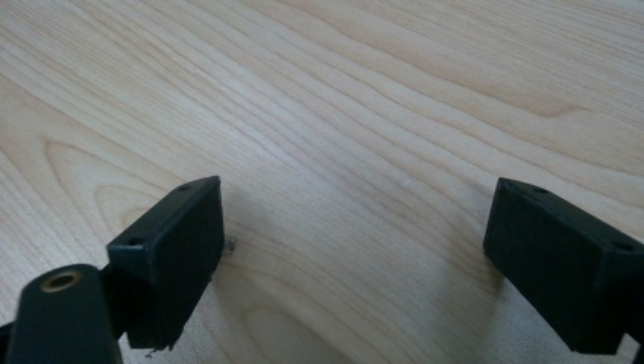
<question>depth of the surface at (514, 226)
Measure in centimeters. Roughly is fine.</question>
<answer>8</answer>
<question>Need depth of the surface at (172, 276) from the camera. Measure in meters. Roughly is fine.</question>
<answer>0.07</answer>
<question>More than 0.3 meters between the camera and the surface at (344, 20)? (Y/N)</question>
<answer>N</answer>
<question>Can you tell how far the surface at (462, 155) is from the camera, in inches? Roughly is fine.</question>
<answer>5</answer>
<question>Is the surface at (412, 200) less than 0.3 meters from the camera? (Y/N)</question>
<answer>Y</answer>
